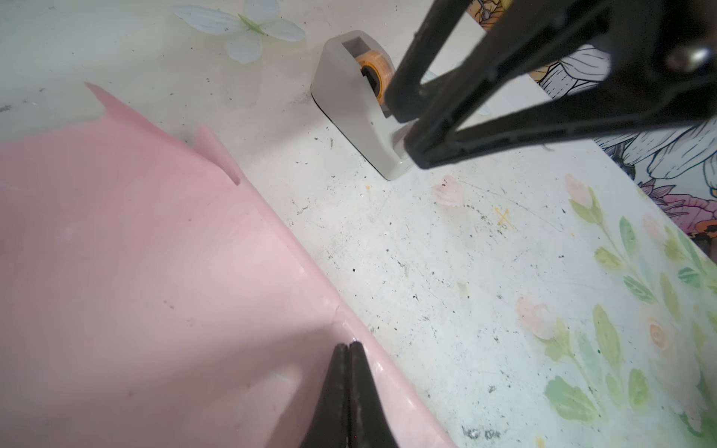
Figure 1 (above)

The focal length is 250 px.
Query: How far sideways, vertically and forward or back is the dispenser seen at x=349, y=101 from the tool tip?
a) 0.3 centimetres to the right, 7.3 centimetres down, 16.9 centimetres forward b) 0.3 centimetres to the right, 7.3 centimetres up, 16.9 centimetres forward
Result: b)
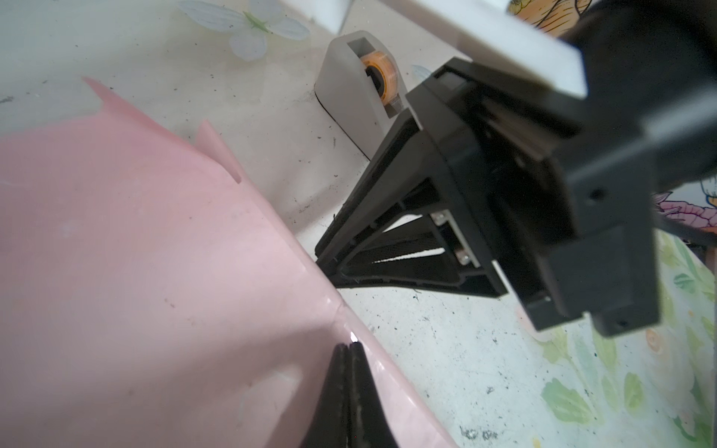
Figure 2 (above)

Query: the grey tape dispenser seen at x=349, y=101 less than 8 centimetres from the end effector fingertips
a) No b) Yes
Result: a)
